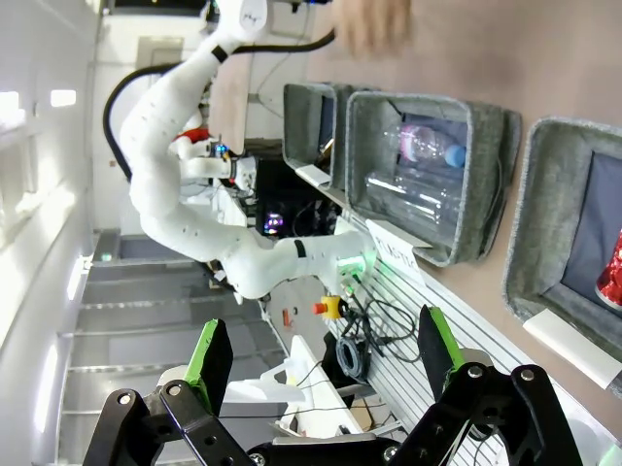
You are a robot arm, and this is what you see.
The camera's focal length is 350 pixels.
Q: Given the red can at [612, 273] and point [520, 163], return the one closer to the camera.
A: the red can at [612, 273]
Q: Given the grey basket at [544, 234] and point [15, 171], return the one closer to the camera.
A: the grey basket at [544, 234]
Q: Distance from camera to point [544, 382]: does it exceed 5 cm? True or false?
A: true
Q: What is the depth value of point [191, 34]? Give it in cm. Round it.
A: around 484 cm
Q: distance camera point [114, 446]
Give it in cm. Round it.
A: around 7 cm
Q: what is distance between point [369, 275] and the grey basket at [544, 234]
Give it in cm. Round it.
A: around 66 cm
